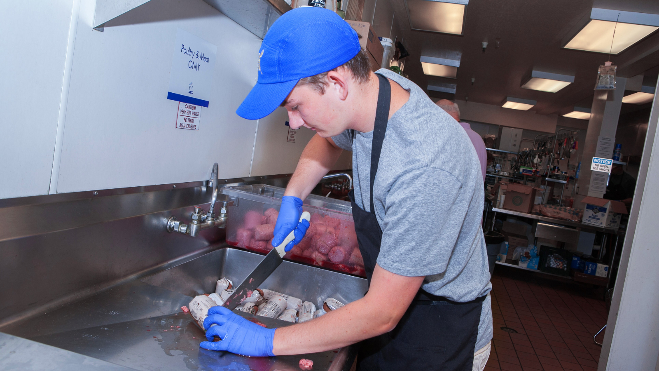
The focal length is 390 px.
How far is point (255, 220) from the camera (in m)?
1.93
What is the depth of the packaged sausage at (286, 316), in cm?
160.6
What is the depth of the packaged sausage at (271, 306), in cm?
160.9
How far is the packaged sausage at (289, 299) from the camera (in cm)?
178.6
